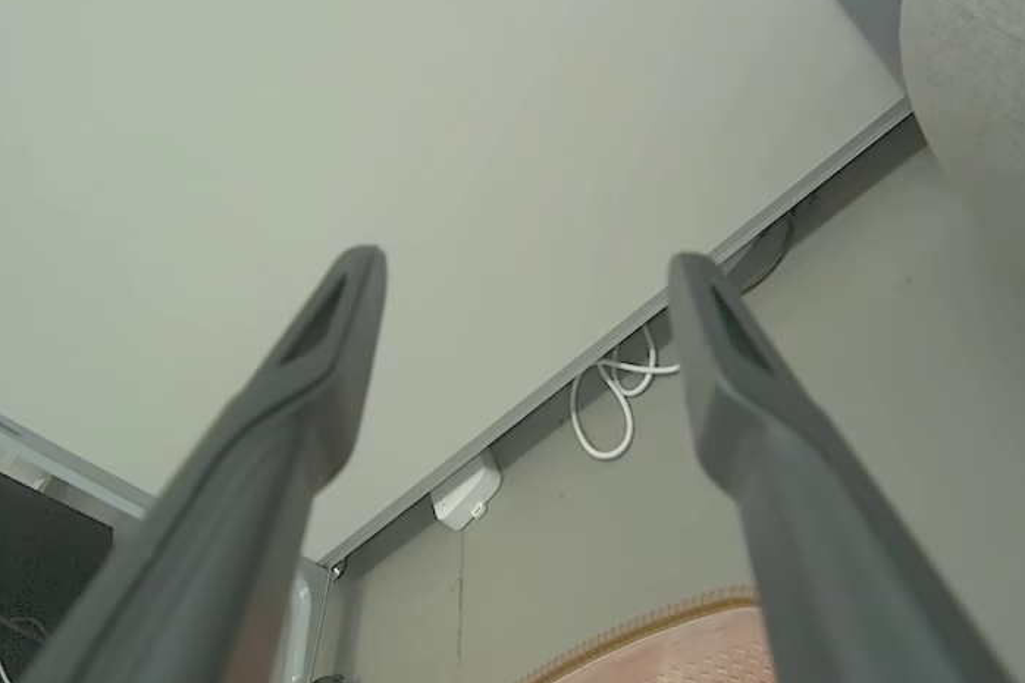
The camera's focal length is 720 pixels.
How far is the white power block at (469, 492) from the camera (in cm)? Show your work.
Actual span ≈ 9.8 cm
Edge pixels: (439, 519), (498, 468)
Span in the image = √((498 − 439)² + (519 − 468)²) = 78 px
Depth = focal length × actual span ÷ span in the image = 720 × 9.8 ÷ 78 = 90.5 cm
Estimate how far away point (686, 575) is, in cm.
64.0
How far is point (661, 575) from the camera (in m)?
0.658
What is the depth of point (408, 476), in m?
0.891
